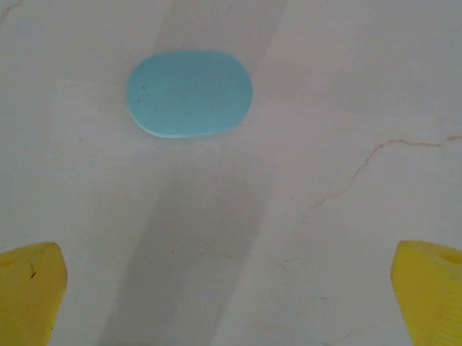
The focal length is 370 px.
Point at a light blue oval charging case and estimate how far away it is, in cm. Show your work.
Position in the image: (190, 93)
Edges: (127, 98), (252, 90)
Apparent size = √((252 - 127)² + (98 - 90)²) = 125 px
Real size ≈ 5.8 cm
Distance = focal length × real size / apparent size = 370 × 5.8 / 125 = 17.2 cm
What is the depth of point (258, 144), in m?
0.196
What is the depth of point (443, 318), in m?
0.074
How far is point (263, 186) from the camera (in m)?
0.194
